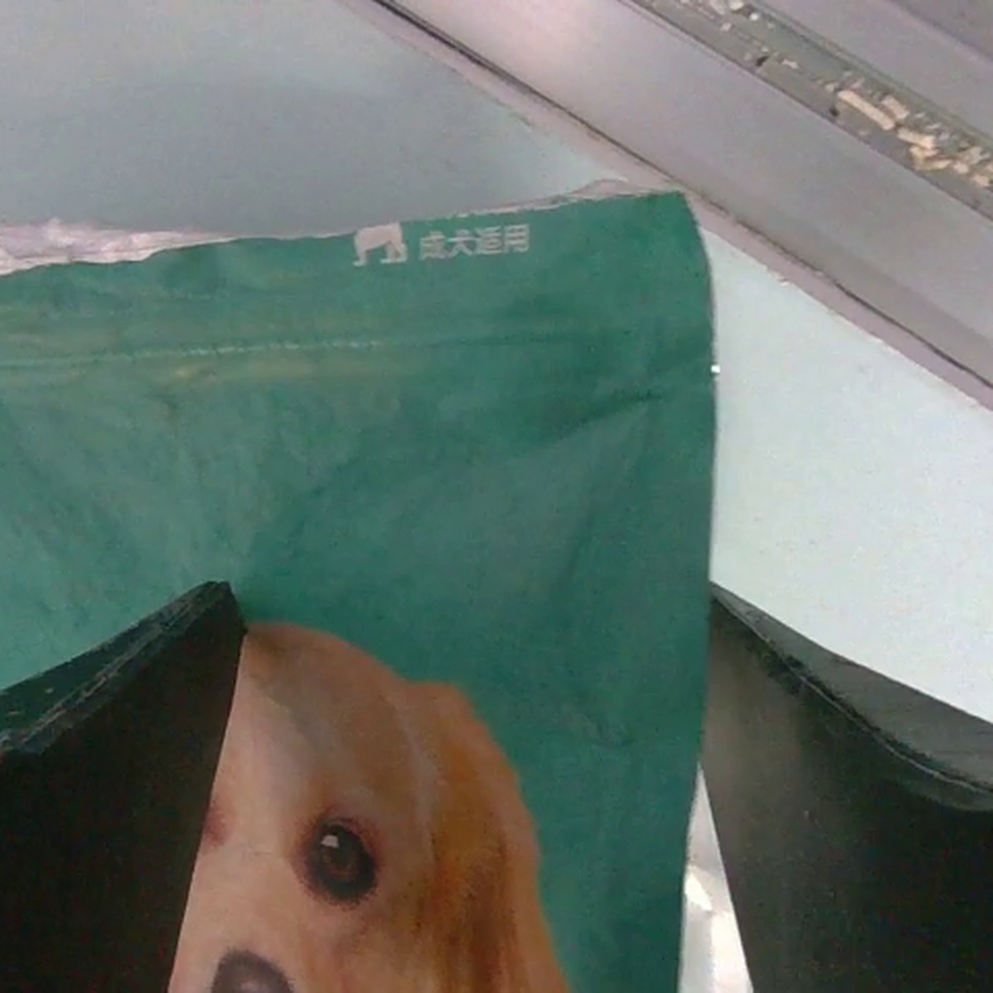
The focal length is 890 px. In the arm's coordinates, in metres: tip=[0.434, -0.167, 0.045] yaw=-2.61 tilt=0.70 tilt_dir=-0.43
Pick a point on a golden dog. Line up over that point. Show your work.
Golden dog: pixel (365, 884)
Spot straight below the gripper: (457, 602)
Offset right in the image ≈ 0.002 m
Offset up in the image ≈ -0.029 m
Image right, in the arm's axes = (cos(yaw), sin(yaw)) = (cos(-2.61), sin(-2.61)) = (-0.862, -0.507)
Image up, in the arm's axes = (-sin(yaw), cos(yaw)) = (0.507, -0.862)
Move = offset right × image right + offset up × image up = 0.002 × (-0.862, -0.507) + (-0.029) × (0.507, -0.862) = (-0.016, 0.024) m
New position = tip + move = (0.434, -0.167) + (-0.016, 0.024) = (0.418, -0.143) m
Length of the move = √((-0.016)² + 0.024²) = 0.029 m
Lined up already (within 0.02 m)? 0.029 ≥ 0.02, so no
